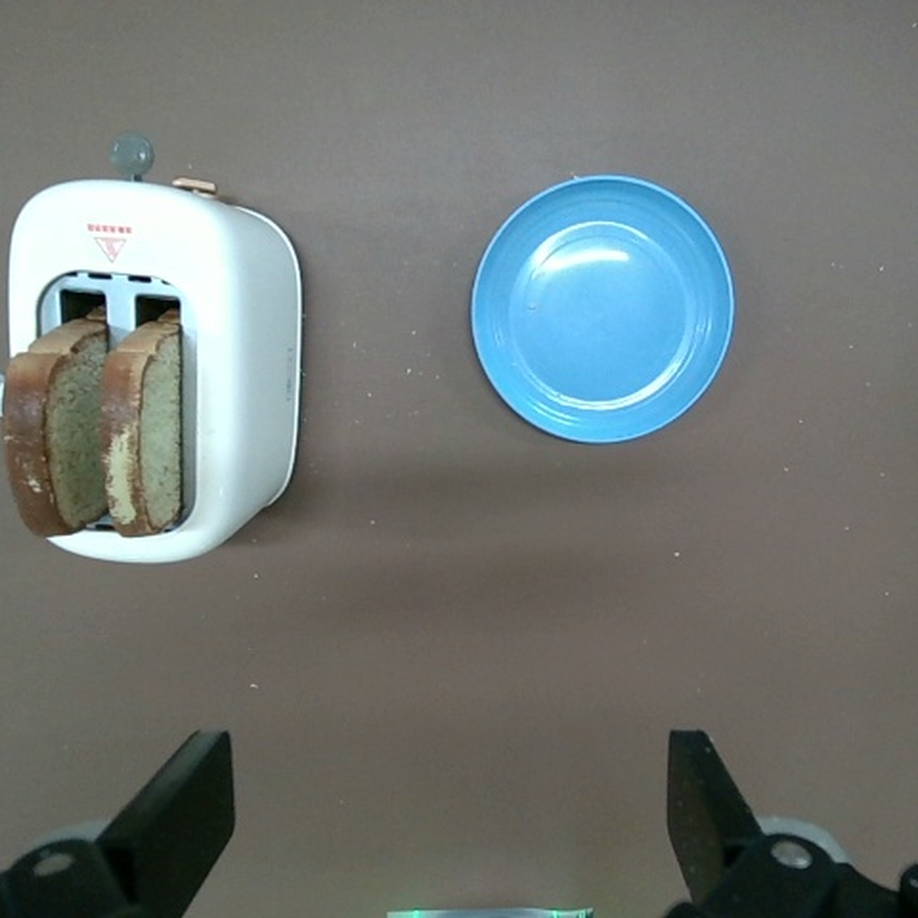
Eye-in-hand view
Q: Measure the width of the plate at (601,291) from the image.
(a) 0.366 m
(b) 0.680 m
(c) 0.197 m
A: (c)
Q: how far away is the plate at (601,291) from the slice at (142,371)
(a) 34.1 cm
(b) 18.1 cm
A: (a)
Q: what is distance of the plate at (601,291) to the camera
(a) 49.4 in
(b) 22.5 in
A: (b)
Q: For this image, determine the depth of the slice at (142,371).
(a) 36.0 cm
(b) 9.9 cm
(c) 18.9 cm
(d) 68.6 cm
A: (a)
